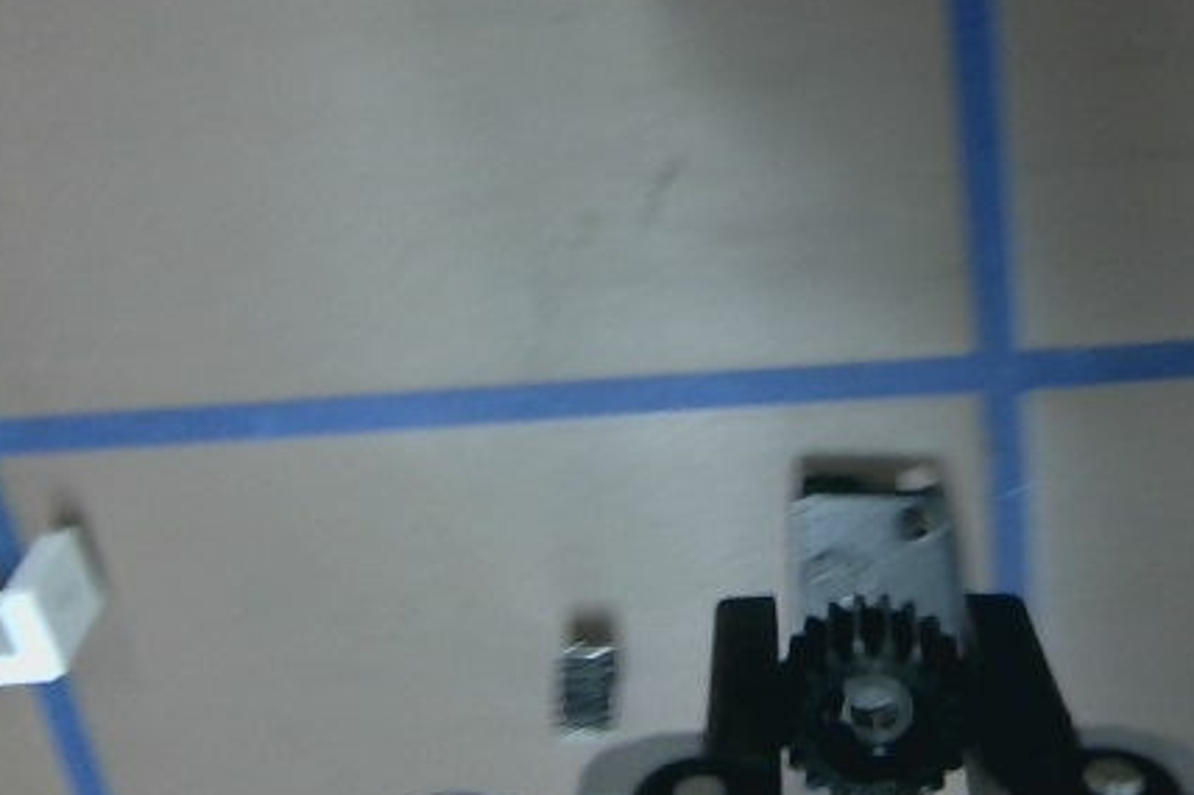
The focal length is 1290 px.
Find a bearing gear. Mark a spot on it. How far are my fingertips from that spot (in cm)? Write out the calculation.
Where the fingertips would meet: at (869, 675), depth: about 16.0 cm
Bearing gear: at (868, 668), depth: about 14.0 cm
Forward = object depth - fingertip depth = 14.0 - 16.0 = -2.0 cm
Right of the fingertips: about -0.2 cm
Down from the fingertips: about -0.8 cm
Total distance = sqrt(forward^2 + right^2 + down^2) = sqrt((-2.0)^2 + (-0.2)^2 + (-0.8)^2) = 2.2 cm
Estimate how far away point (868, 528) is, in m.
0.298
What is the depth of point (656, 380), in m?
0.296
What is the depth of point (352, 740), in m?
0.330
